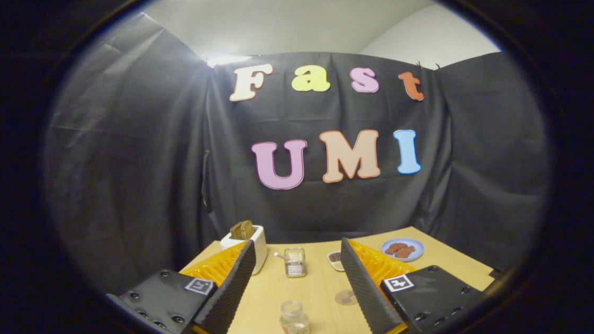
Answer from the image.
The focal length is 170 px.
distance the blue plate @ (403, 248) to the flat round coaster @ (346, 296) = 36.8 cm
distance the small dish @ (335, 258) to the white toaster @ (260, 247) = 29.2 cm
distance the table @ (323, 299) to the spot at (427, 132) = 126.5 cm
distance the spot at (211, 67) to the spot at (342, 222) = 150.9 cm
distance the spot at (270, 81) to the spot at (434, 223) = 158.5 cm
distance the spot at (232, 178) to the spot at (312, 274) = 71.0 cm
